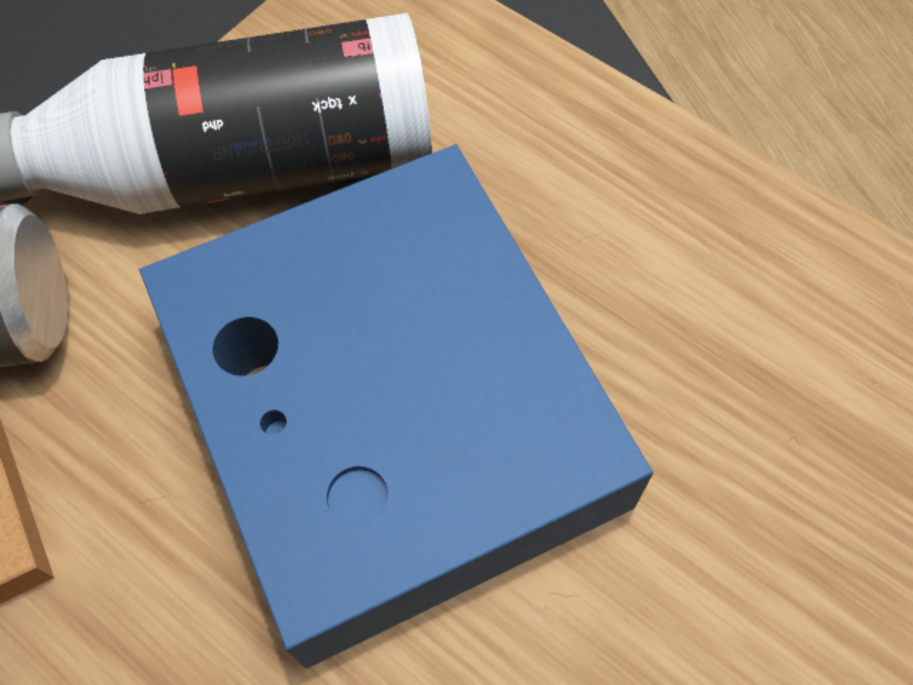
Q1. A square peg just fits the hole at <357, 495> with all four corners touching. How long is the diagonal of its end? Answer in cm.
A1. 1.8

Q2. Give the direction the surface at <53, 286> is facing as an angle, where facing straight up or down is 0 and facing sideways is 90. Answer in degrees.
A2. 90

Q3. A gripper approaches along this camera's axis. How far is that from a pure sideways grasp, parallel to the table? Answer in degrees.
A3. 64

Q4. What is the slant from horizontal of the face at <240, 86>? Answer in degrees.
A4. 18

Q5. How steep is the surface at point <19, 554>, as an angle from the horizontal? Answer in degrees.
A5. 1

